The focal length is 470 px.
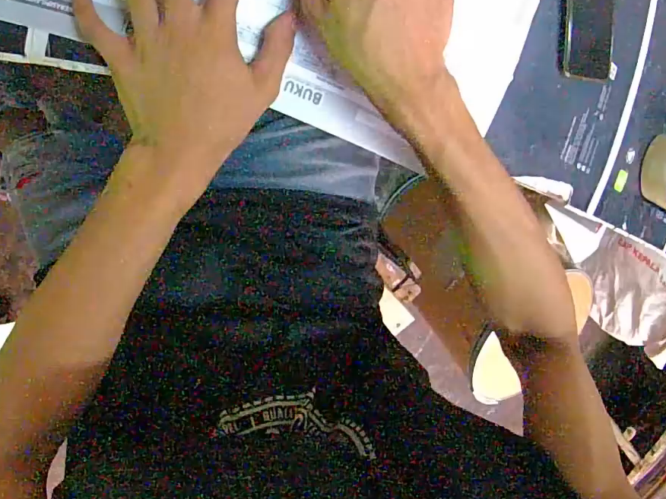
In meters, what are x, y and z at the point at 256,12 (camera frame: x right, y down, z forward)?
(-0.043, -0.155, 0.275)

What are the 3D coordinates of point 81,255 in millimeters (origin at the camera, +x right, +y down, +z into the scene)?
(-153, 4, 256)

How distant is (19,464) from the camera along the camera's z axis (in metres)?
0.26

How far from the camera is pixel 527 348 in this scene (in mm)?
346

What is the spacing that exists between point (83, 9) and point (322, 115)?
178 mm

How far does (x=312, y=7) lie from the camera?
25.5 centimetres

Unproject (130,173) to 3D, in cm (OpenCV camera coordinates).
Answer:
(-12.0, -4.6, 25.8)

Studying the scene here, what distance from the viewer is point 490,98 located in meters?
0.36

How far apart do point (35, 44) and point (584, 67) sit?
0.47m

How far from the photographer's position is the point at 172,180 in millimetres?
260

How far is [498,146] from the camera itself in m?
0.40

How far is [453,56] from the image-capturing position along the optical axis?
341 mm

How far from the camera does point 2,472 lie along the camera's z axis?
26.0 centimetres

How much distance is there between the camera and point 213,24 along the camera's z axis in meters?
0.24
